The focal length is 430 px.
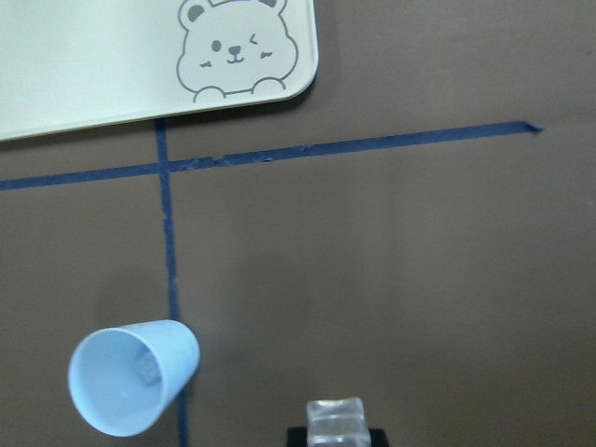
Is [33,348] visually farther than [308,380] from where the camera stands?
Yes

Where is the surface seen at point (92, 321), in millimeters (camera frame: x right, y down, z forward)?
(-195, 94, 406)

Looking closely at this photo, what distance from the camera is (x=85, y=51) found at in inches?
16.23

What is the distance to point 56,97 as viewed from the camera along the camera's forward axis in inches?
16.38

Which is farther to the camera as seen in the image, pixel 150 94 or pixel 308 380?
pixel 150 94

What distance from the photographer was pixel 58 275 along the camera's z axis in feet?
1.357

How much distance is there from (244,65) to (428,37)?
0.521ft

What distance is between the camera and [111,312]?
0.403m

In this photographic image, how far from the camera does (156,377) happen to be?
0.379 m

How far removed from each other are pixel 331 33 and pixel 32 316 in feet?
1.270

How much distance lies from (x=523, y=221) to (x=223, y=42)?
29.7cm

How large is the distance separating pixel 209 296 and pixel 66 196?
0.172 metres

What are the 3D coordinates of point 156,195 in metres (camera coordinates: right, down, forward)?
(-0.131, -0.025, 0.397)

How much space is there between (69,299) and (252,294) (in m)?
0.182

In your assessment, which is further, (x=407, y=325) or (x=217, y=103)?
(x=217, y=103)

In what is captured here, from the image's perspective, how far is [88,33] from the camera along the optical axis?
16.22 inches

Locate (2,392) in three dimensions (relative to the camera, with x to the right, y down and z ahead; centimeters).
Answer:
(-29.3, 16.8, 42.2)

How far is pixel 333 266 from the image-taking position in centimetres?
36.7

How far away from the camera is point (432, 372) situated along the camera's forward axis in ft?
1.148

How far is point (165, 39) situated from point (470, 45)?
26.9 centimetres

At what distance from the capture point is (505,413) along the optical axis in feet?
1.112
